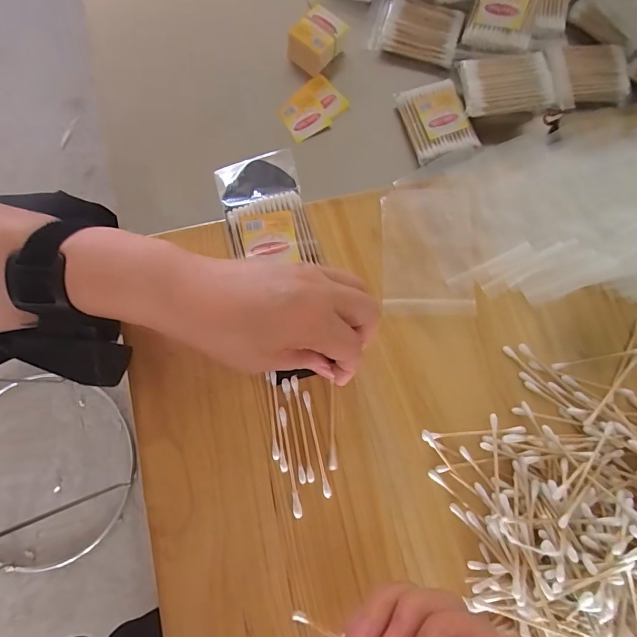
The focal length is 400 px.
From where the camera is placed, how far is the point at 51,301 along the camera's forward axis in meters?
0.232

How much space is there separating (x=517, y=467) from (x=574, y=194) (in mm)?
211

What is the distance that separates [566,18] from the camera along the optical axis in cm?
39.2

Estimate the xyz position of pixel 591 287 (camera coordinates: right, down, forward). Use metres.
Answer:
(0.202, -0.023, 0.300)

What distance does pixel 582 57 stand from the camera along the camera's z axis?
15.20 inches

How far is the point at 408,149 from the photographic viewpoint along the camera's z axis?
0.411 m

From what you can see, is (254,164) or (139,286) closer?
(139,286)

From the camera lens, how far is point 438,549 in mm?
263

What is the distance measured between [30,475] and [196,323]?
76.2cm

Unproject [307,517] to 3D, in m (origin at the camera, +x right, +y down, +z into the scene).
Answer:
(-0.007, 0.134, 0.273)

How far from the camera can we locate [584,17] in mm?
395

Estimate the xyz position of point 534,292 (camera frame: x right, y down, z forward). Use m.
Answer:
(0.160, -0.019, 0.300)

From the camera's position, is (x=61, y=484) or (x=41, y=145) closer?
(x=61, y=484)

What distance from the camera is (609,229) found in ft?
0.993

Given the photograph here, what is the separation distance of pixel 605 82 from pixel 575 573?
41.7 centimetres

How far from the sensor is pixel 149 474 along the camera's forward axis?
0.281 meters

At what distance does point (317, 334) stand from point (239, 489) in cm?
12.9

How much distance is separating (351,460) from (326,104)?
0.329 meters

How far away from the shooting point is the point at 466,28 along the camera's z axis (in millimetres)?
383

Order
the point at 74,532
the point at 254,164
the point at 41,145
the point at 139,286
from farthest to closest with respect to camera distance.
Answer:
1. the point at 41,145
2. the point at 74,532
3. the point at 254,164
4. the point at 139,286

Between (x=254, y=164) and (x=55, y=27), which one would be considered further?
(x=55, y=27)

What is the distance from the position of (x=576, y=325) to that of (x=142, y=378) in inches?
12.55

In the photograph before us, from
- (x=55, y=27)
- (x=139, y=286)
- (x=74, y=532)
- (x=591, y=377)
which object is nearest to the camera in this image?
(x=139, y=286)
